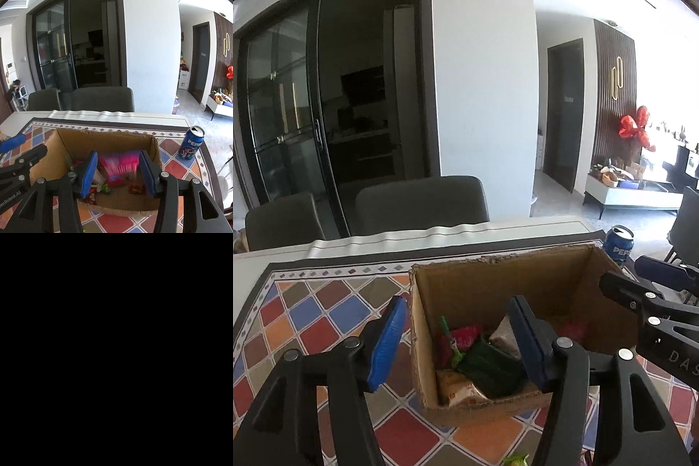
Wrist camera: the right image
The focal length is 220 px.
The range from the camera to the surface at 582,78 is 1908 mm.
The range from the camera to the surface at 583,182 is 2373 mm.
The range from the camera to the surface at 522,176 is 1363 mm.
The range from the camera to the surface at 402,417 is 199 mm.
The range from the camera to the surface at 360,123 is 2747 mm.
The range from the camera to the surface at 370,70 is 2284 mm.
